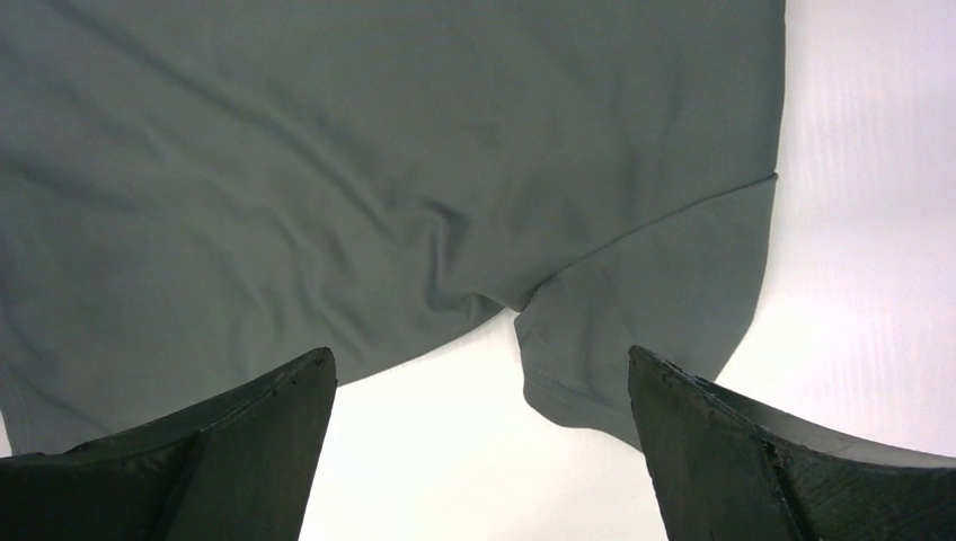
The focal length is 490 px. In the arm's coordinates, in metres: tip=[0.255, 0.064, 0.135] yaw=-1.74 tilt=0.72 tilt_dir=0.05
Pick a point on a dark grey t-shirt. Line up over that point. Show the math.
Dark grey t-shirt: at (307, 174)
Going straight down, the gripper lands at: (522, 298)
Offset right in the image ≈ -0.127 m
Offset up in the image ≈ 0.072 m
Image right, in the arm's axes = (cos(yaw), sin(yaw)) = (cos(-1.74), sin(-1.74)) = (-0.168, -0.986)
Image up, in the arm's axes = (-sin(yaw), cos(yaw)) = (0.986, -0.168)
Move = offset right × image right + offset up × image up = -0.127 × (-0.168, -0.986) + 0.072 × (0.986, -0.168) = (0.092, 0.113) m
Goal = tip + move = (0.255, 0.064) + (0.092, 0.113) = (0.347, 0.177) m
Length of the move = √(0.092² + 0.113²) = 0.146 m
Lined up already (within 0.02 m)? 0.146 ≥ 0.02, so no
